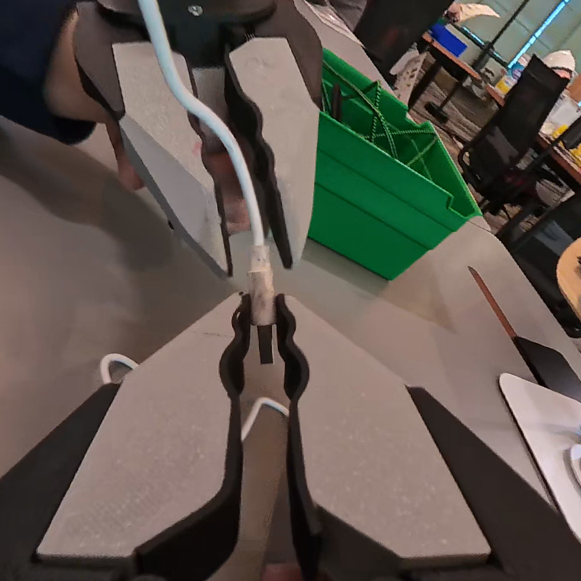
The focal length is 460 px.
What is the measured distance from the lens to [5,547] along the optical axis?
0.059 m

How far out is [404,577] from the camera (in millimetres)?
59

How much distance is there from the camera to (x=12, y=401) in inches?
7.41

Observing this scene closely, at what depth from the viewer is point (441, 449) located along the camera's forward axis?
80mm

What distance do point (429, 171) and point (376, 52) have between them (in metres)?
1.970

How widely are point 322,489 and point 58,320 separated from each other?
0.203 metres

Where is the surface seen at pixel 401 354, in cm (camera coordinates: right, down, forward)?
(9.4, 5.6, 39.2)

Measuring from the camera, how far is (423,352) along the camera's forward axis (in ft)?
1.360

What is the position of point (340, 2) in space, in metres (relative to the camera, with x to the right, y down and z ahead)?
(0.183, -1.062, 1.874)

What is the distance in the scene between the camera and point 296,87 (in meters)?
0.176

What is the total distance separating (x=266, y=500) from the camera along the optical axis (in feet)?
0.732

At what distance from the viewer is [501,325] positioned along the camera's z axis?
56.3cm

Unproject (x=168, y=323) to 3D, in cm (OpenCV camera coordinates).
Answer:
(-7.3, 2.0, 27.0)

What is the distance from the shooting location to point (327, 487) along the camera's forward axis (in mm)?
71
